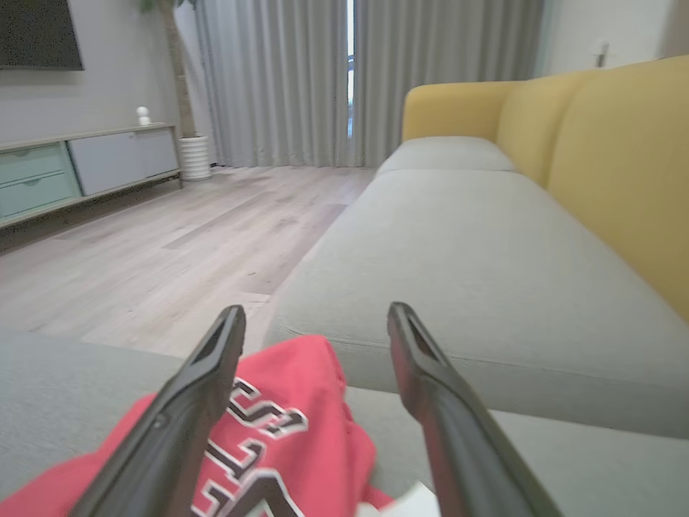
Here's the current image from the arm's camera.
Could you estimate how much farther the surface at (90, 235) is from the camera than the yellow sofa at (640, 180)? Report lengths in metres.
1.11 m.

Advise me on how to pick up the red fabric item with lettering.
Pinch a raised fold of the fabric between the fingers and lift it slowly, without catching the seat beneath.

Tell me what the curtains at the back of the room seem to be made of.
They seem to be made of woven fabric that hangs in soft folds.

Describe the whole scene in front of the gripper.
The view is of a living room with a large sofa that has grey seat cushions and a yellow back. A red piece of fabric with white lettering lies between the gripper's fingers, and a low cabinet, a potted plant and closed grey curtains are further back. Part of a dark screen is visible on the wall at the upper left.

